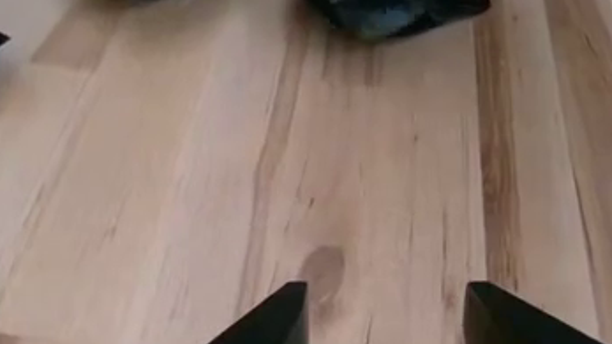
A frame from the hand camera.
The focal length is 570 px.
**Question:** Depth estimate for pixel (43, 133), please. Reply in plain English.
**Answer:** Pixel (43, 133) appears at a camera distance of 25.1 cm.

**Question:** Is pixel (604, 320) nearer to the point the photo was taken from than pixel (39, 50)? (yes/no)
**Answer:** Yes.

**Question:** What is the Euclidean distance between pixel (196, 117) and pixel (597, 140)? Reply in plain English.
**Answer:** The 3D distance between pixel (196, 117) and pixel (597, 140) comes to 19.3 cm.

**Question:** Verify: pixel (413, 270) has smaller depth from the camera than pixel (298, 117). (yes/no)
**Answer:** Yes.

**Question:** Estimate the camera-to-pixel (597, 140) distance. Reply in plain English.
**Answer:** Pixel (597, 140) is at a depth of 27.3 cm.

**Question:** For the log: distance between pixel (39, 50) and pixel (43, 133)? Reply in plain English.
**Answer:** The Euclidean distance from pixel (39, 50) to pixel (43, 133) measures 5.2 cm.

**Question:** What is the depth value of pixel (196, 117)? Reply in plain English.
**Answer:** From where the picture was taken, pixel (196, 117) is about 26.2 cm away.

